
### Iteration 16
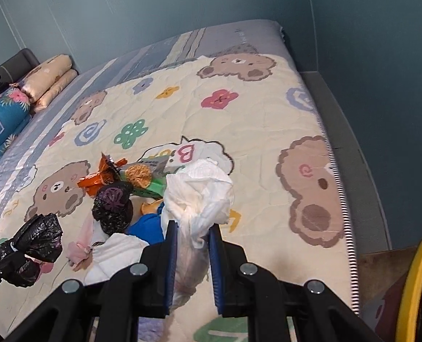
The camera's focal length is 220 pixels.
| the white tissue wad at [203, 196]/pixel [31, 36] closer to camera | The white tissue wad at [203, 196] |

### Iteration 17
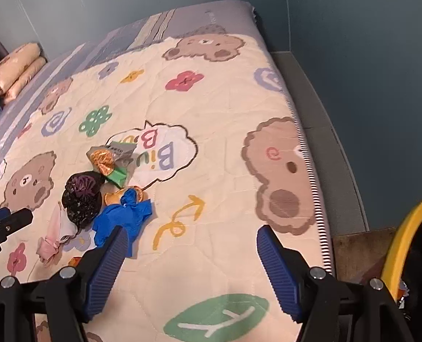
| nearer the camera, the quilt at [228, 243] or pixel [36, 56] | The quilt at [228, 243] |
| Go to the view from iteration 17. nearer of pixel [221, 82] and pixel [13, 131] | Pixel [221, 82] |

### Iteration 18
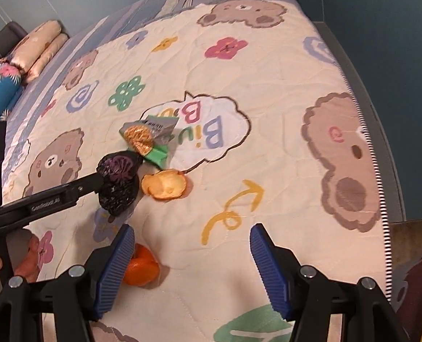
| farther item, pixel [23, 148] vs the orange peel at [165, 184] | Pixel [23, 148] |
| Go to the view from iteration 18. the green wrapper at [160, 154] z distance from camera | 29.6 centimetres |
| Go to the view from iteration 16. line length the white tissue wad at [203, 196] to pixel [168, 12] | 170.6 centimetres |
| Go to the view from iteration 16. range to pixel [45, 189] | 48.0 centimetres |
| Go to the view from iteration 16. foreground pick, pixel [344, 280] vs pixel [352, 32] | Pixel [344, 280] |
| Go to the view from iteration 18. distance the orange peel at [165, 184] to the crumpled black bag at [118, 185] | 6.3 centimetres |
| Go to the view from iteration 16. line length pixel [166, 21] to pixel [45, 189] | 148.7 centimetres |
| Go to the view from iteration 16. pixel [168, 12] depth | 131.1 centimetres |
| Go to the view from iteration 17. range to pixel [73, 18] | 121.5 centimetres |
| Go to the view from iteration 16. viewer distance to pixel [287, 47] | 141.1 centimetres |
